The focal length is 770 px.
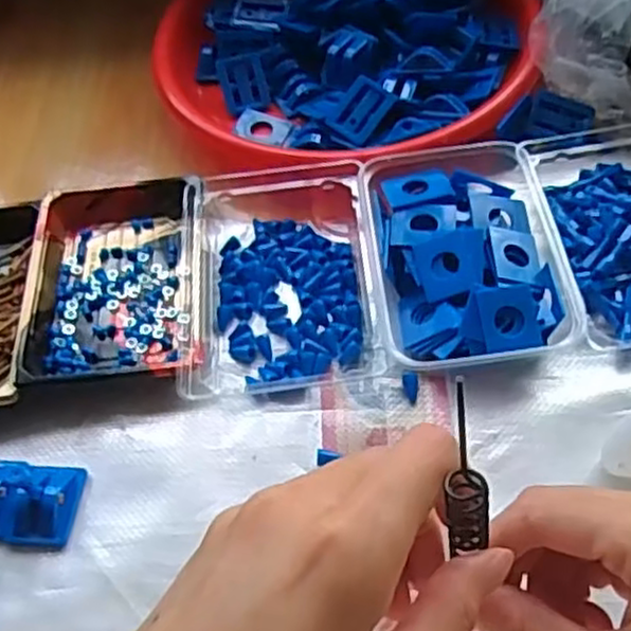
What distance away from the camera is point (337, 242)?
517 millimetres

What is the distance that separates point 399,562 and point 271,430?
0.863 feet

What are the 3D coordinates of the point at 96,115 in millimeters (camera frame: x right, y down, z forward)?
(-176, -161, 636)

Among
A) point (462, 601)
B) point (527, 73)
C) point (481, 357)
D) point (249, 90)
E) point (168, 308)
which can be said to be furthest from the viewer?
point (249, 90)

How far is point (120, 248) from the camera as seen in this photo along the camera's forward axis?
54.4cm

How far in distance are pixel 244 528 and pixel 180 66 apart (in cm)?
50.5

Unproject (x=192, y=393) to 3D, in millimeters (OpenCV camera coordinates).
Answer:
(-68, 43, 429)

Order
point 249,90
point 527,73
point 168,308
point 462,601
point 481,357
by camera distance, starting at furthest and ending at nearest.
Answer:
point 249,90
point 527,73
point 168,308
point 481,357
point 462,601

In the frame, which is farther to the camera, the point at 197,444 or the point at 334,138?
the point at 334,138

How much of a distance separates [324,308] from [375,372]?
5.6cm

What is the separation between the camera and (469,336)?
1.411 feet

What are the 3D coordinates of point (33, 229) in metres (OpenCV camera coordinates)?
(-0.195, -0.060, 0.546)

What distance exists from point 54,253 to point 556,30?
1.297 ft

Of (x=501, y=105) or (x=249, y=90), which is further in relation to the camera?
(x=249, y=90)

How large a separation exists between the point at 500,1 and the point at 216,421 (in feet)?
1.341

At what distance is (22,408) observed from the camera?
46.2 cm

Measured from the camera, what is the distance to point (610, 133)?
1.756ft

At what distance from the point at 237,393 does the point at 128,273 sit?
0.125 metres

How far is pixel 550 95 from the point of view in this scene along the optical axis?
551 millimetres

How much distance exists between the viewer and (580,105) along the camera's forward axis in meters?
0.547

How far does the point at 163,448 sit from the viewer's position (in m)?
0.450

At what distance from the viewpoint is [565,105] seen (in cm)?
55.0

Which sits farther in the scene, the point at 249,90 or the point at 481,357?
the point at 249,90
